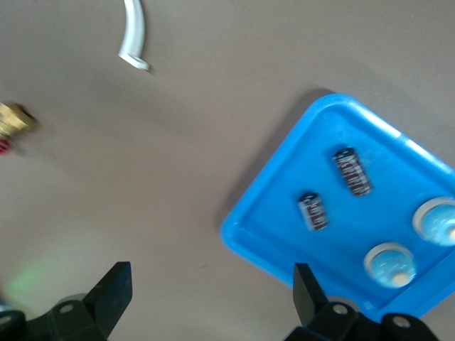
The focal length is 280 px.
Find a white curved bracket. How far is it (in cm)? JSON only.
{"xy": [130, 52], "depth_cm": 33.8}
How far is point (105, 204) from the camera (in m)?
0.441
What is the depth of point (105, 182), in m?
0.427
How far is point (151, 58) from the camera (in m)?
0.357
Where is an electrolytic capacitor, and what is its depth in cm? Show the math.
Position in the image: (346, 159)
Edge pixels: (342, 150), (365, 194)
Apparent size = sqrt((365 - 342)**2 + (194 - 150)**2) = 50 px
Actual size ~ 6.5 cm
Depth = focal length * actual size / apparent size = 280 * 6.5 / 50 = 36.4 cm
